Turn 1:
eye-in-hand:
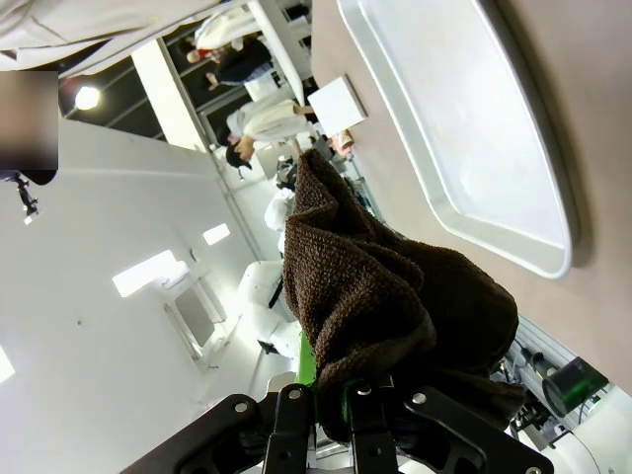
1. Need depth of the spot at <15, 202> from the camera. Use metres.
~1.69 meters
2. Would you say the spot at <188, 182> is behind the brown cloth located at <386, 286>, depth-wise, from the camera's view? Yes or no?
Yes
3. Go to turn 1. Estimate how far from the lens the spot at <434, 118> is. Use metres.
~0.40 meters
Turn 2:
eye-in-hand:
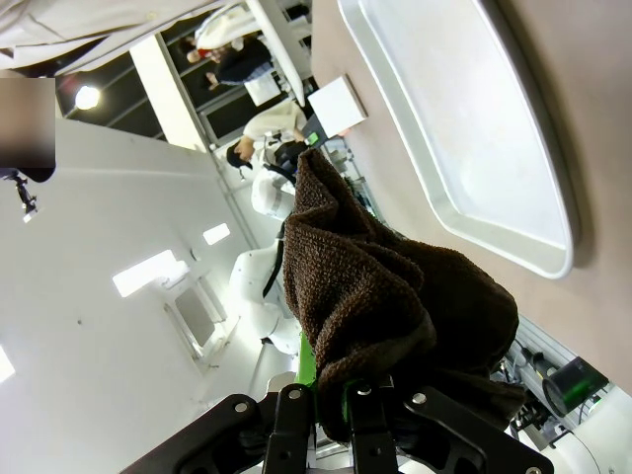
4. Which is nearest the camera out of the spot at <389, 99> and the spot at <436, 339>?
The spot at <436, 339>
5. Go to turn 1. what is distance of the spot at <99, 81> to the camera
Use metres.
~5.30 meters
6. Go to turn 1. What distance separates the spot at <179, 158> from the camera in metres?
~4.85 meters
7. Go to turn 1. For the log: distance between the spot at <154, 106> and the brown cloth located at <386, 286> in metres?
~6.54 meters
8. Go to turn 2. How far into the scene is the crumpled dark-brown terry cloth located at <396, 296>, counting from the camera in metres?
~0.11 meters
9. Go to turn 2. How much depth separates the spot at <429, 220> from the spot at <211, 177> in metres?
~4.98 meters
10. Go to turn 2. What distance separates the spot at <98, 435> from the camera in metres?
~1.59 meters
